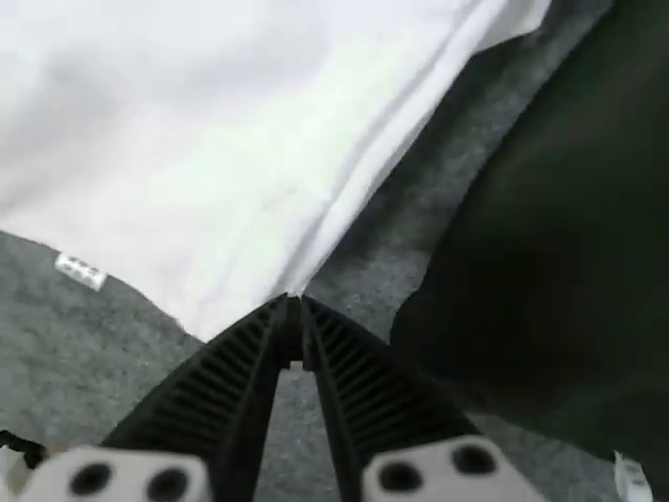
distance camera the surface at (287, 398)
about 19.1 cm
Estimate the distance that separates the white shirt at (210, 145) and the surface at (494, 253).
about 8.8 cm
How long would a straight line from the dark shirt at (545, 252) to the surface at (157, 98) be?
about 11.6 cm
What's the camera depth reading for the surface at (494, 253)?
about 13.6 cm
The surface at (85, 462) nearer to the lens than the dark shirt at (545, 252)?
yes
